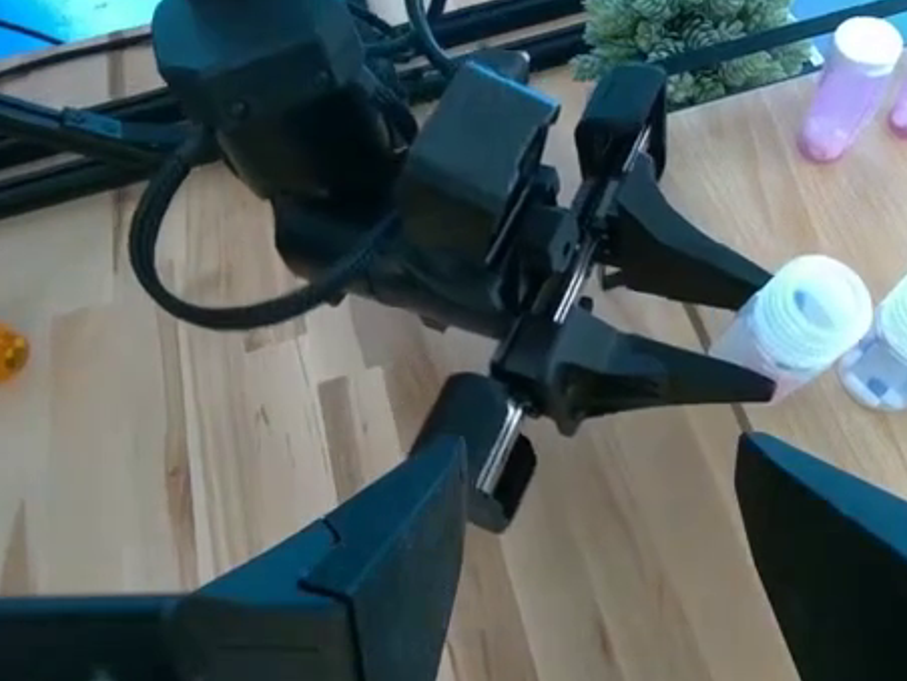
Is less or more of the white-capped medicine bottle located at (803,320) found on the photo's left half than on its right half? Answer in JSON. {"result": "less"}
Which side should I shove the white-capped medicine bottle located at (803,320) from, left or right, so it slides out of the frame across the more distant side edge? Answer in JSON. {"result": "right"}
